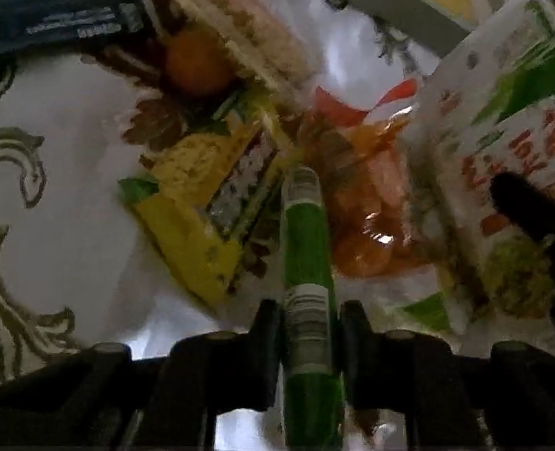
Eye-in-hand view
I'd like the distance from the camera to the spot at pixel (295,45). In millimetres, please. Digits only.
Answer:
210
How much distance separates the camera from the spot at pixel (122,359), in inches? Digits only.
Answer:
3.6
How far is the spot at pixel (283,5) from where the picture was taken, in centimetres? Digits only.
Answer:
29.6
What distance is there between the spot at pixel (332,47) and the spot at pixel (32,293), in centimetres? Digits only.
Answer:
23.9
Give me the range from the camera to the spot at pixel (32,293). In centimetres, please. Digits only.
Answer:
14.1
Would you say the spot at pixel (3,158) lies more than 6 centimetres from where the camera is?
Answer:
Yes
